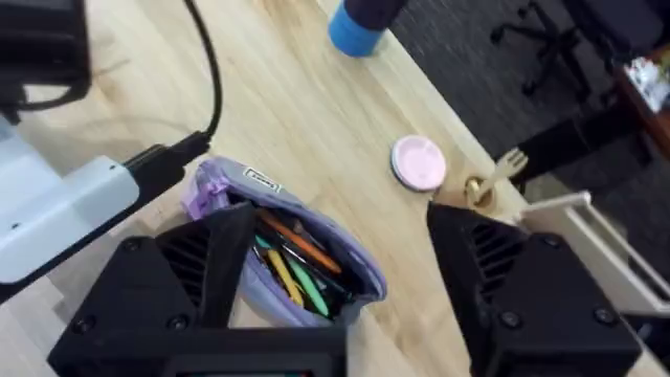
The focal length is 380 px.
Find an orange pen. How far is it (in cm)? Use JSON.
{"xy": [321, 258], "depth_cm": 39.9}
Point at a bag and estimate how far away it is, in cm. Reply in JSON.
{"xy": [226, 182], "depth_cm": 32.9}
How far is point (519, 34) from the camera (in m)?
2.168
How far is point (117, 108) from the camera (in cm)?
40.6
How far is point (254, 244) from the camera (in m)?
0.377
